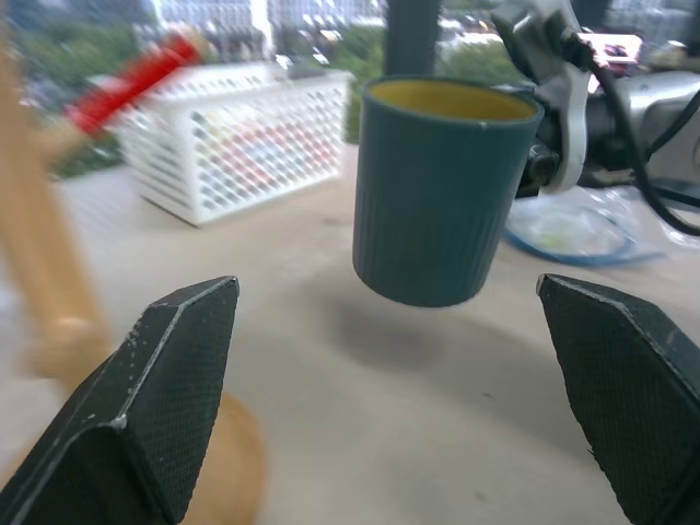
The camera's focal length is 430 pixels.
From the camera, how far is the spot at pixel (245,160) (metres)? 0.434 meters.
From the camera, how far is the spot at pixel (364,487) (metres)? 0.201 meters.
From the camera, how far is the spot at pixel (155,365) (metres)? 0.063 meters.
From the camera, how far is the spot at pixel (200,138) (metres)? 0.390 meters.
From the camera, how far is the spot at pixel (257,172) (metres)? 0.450 meters.
